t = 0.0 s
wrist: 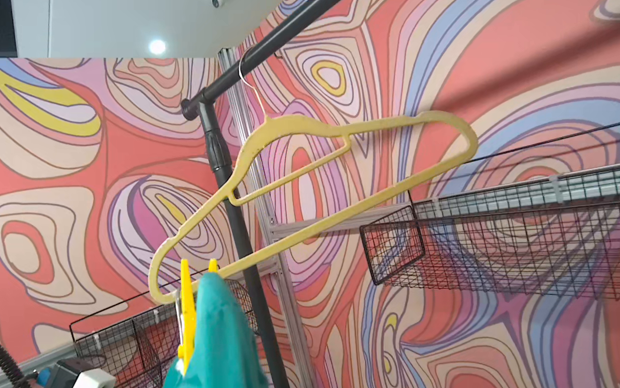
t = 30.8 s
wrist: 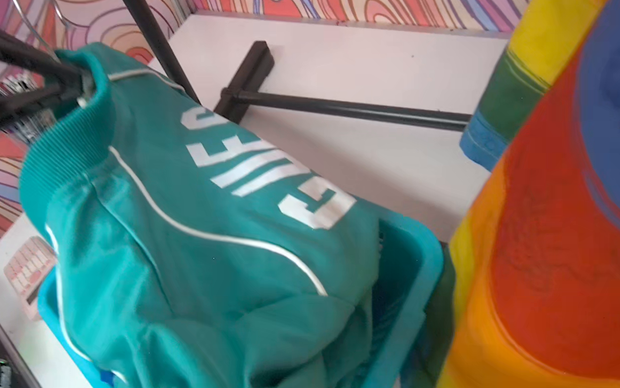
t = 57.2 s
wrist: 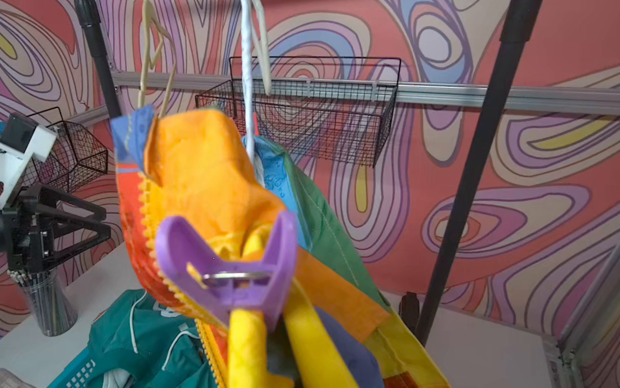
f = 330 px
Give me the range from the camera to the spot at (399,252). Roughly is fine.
87 centimetres.
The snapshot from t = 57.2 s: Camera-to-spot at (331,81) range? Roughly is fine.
Depth: 73 centimetres.
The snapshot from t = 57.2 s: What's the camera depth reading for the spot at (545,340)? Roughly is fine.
The camera is 81 centimetres from the spot at (545,340).
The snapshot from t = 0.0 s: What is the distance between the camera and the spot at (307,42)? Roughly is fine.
Depth: 78 centimetres.
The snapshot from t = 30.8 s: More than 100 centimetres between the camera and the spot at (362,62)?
no
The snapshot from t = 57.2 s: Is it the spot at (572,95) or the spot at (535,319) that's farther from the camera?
I think the spot at (535,319).
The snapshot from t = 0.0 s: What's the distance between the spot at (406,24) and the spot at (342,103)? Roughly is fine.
Around 17 centimetres.
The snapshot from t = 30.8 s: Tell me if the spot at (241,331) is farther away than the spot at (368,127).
no
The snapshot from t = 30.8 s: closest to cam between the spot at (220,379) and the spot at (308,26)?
The spot at (220,379) is in front.
